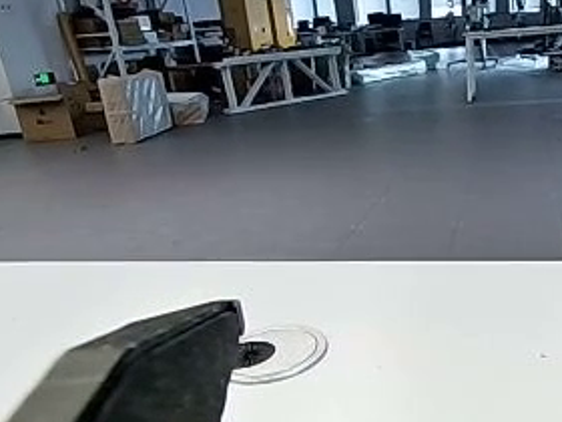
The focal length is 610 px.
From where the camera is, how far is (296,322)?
361 mm

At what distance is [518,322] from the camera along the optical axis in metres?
0.32

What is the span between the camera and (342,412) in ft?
0.88

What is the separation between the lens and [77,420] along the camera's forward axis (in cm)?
6.4

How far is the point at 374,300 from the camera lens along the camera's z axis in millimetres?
370

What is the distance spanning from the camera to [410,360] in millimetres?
297

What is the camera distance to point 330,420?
0.864 feet

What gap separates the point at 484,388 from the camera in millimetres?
263
